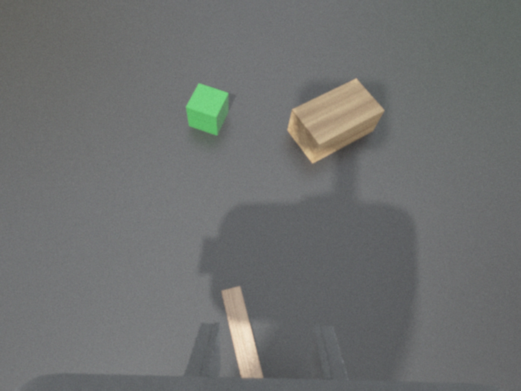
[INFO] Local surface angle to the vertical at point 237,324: 90 degrees
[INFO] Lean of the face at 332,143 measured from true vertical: 0 degrees
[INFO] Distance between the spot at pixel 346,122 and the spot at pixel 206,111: 9.5 cm
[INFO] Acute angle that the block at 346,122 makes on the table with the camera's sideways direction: 32 degrees
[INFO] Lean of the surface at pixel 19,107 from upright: 90 degrees
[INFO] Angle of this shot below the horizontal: 65 degrees
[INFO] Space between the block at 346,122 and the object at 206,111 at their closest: 4.6 cm
